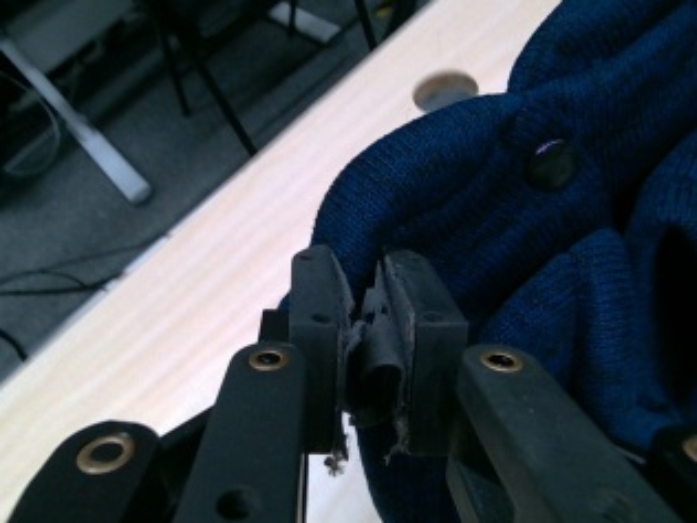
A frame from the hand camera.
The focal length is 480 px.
Operator: i need the depth for the spot at pixel <665, 215>
(in cm)
Robot: 11.5 cm.
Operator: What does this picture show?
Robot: A black robot gripper is over a pale wooden table, right at a dark blue knitted piece of fabric with a dark button on it.
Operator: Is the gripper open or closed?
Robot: The gripper's jaws are nearly closed, with only a narrow gap between them.
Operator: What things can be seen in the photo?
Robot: A black gripper, a dark blue knit with a button, a light wooden table with a round hole, metal legs, cables and a grey floor.
